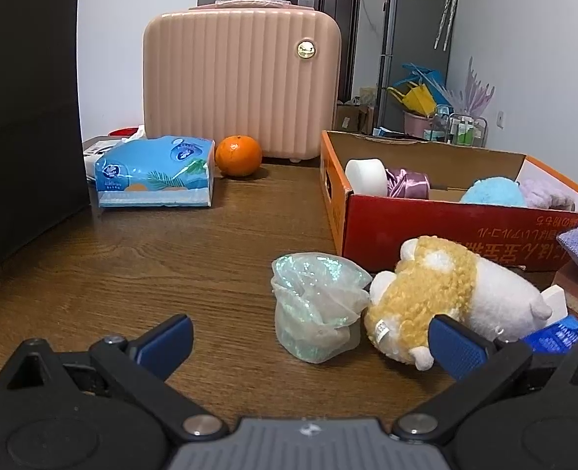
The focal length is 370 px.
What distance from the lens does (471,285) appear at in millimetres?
217

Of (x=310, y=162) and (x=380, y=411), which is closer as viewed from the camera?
(x=380, y=411)

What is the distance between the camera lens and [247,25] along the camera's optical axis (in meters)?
0.461

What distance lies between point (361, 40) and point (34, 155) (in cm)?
468.9

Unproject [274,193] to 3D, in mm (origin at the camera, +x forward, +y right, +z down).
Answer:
(456, -18, -51)

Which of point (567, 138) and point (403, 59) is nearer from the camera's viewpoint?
point (567, 138)

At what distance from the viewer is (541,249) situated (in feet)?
0.975

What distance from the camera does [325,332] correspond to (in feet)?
0.665

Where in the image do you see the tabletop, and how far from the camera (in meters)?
[117,271], 0.291 meters

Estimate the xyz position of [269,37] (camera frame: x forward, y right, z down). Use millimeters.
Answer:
(466, -31, -278)

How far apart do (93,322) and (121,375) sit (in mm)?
190

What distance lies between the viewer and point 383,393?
7.73 inches

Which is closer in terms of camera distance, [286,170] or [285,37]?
[285,37]

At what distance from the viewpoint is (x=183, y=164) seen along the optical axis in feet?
1.269

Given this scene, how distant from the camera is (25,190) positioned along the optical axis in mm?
302

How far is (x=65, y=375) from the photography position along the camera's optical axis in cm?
7.2

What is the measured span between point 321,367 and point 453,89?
9.409 feet

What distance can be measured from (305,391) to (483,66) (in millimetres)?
2385
